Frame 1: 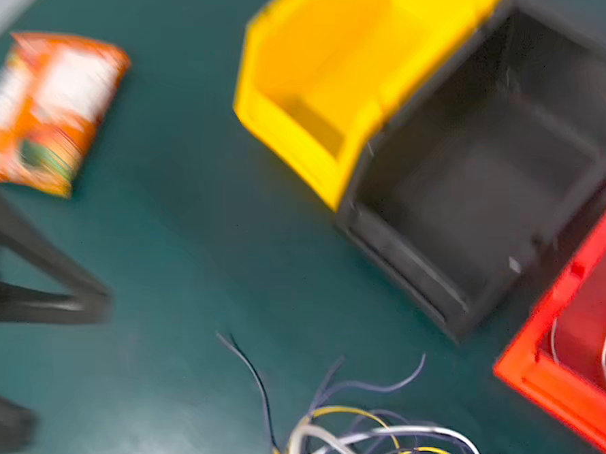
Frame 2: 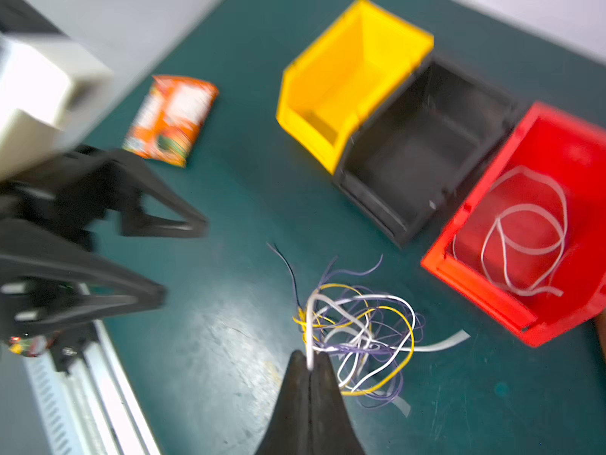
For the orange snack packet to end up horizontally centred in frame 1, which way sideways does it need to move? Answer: right
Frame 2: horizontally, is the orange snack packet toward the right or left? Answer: left
